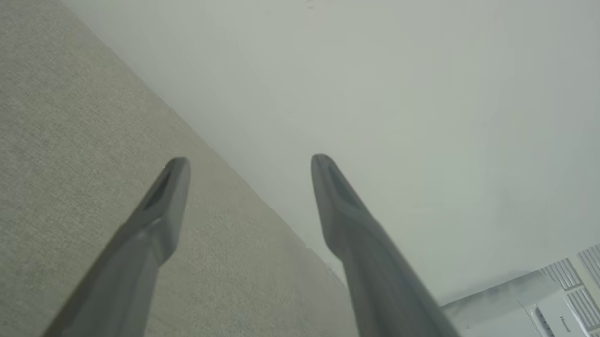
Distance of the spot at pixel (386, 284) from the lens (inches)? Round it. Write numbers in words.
three inches
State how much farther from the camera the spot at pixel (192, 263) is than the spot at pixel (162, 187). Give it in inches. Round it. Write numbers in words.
eight inches
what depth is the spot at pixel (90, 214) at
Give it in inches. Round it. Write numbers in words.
eight inches
